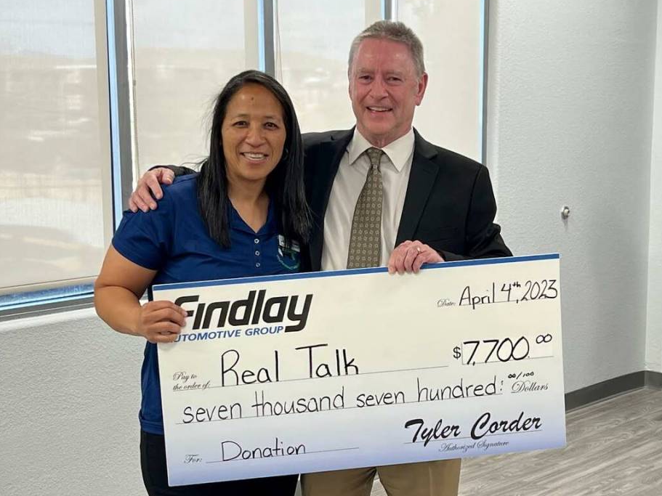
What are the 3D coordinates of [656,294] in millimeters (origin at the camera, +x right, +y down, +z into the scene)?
(1856, 265, 5187)

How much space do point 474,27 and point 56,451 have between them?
2.59 metres

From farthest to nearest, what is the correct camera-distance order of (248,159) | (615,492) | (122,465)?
(615,492)
(122,465)
(248,159)

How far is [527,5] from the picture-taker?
424 centimetres

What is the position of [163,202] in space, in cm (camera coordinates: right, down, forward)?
(-33, -9, 180)

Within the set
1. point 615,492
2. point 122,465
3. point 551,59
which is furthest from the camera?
point 551,59

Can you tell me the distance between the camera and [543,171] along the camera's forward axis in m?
4.44

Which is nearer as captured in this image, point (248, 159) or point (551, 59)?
point (248, 159)

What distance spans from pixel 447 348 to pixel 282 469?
0.43 m

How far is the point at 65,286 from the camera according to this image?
2937mm

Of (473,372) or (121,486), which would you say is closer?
(473,372)

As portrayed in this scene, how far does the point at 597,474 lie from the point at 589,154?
66.6 inches

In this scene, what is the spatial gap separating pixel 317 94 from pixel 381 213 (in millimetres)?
1716

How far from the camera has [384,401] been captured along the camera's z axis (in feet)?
6.31

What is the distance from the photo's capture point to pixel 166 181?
6.06 ft

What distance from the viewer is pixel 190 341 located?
181cm

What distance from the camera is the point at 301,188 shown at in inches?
74.5

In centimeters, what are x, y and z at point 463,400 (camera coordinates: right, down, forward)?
(28, 33, 195)

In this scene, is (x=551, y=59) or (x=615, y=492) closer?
(x=615, y=492)

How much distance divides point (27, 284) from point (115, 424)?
0.54 meters

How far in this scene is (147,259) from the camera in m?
1.80

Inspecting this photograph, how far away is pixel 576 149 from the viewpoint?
182 inches

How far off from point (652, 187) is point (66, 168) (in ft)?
11.4
